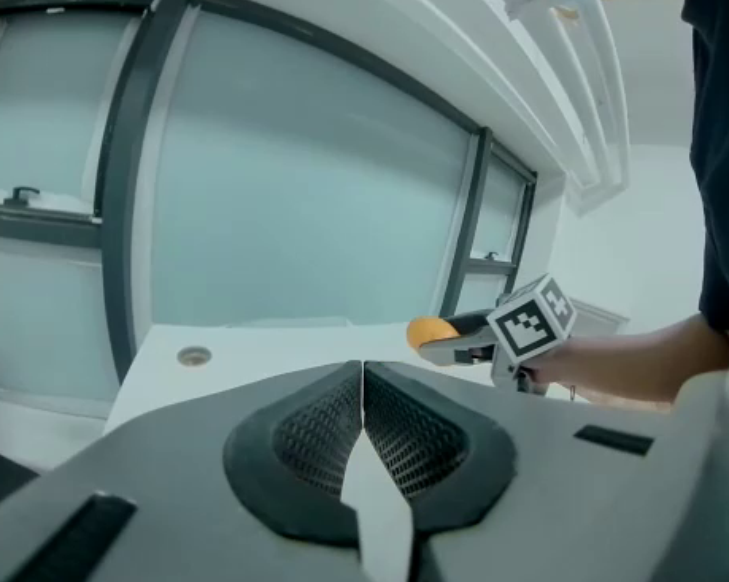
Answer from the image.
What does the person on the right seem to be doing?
Using a hand-held gripper
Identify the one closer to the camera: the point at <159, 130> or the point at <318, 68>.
point at <159, 130>
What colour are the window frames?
The window frames are dark grey.
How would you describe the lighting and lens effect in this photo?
Bright indoor light, with wide-angle distortion
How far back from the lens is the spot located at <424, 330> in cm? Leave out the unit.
36.9
